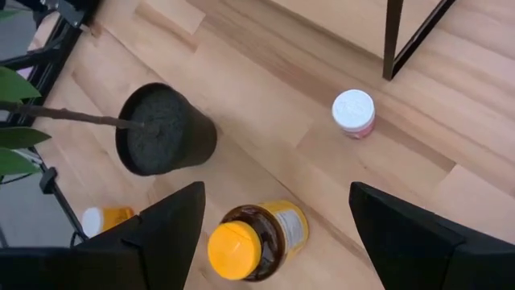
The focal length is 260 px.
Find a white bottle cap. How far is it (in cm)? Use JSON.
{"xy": [352, 105], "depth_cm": 24.9}
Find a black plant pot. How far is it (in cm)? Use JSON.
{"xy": [165, 147], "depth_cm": 33.4}
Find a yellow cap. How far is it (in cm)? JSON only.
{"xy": [235, 244], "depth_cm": 21.9}
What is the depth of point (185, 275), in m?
0.086
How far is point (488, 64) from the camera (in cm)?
27.3
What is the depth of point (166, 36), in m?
0.479
